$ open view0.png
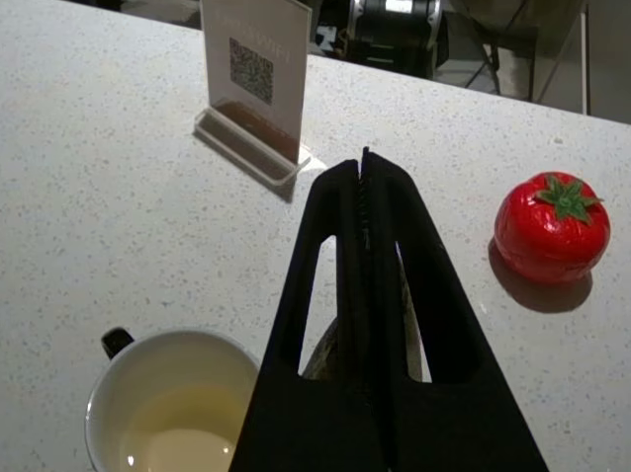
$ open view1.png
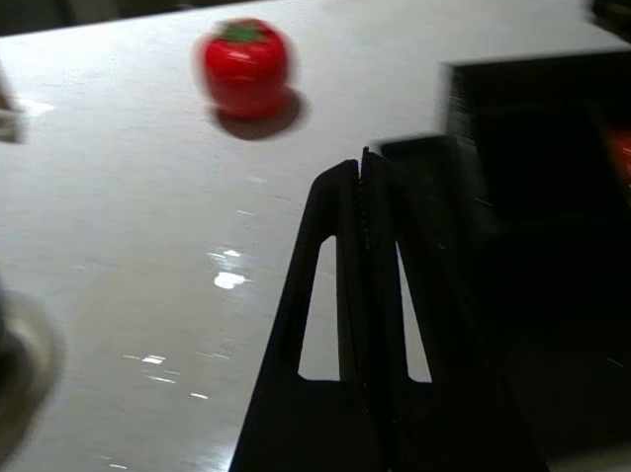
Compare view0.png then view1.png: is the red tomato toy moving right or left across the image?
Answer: left
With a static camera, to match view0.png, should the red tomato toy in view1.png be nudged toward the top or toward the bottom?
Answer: toward the bottom
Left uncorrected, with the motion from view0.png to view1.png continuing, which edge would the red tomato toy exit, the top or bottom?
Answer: top
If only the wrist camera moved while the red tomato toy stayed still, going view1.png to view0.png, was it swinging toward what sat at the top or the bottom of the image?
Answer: the top
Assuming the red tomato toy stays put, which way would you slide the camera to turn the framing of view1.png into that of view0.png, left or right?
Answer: left
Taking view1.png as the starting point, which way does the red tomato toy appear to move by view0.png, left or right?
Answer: right
